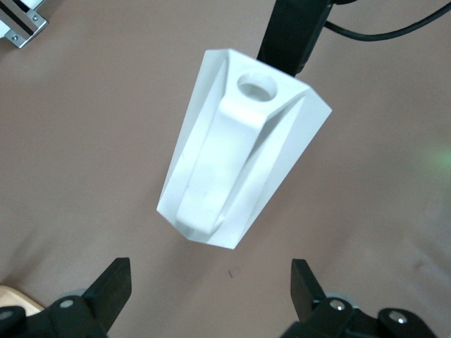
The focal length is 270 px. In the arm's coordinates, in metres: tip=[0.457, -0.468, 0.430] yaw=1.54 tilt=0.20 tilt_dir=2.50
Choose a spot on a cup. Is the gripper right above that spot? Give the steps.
Cup: pixel (239, 148)
Where the gripper would land: (200, 216)
Gap right in the image ≈ 0.023 m
Gap up in the image ≈ 0.081 m
Image right, in the arm's axes = (cos(yaw), sin(yaw)) = (cos(1.54), sin(1.54)) = (0.031, 1.000)
Image up, in the arm's axes = (-sin(yaw), cos(yaw)) = (-1.000, 0.031)
Move = gap right * image right + gap up * image up = 0.023 * (0.031, 1.000) + 0.081 * (-1.000, 0.031) = (-0.080, 0.026) m
Target = tip + move = (0.457, -0.468) + (-0.080, 0.026) = (0.377, -0.442) m
Distance to move = sqrt((-0.080)^2 + 0.026^2) = 0.084 m
Lined up (within 0.02 m)? 0.084 >= 0.02, so no
